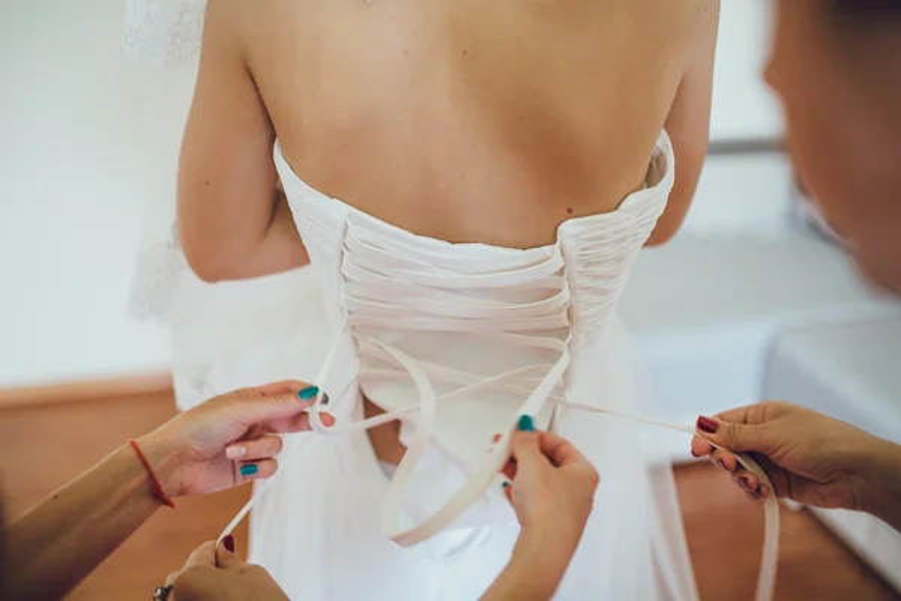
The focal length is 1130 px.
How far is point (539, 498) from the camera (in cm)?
74.6
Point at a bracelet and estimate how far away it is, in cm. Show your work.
Position in the image: (152, 477)
Edge pixels: (131, 439), (173, 508)
Span in pixels = sqrt((173 - 131)^2 + (508 - 439)^2) = 81 px
Actual span: about 5.8 cm
Depth = focal length * actual span / span in pixels = 1130 * 5.8 / 81 = 80.9 cm
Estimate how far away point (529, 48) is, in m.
0.733
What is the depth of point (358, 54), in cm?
74.0
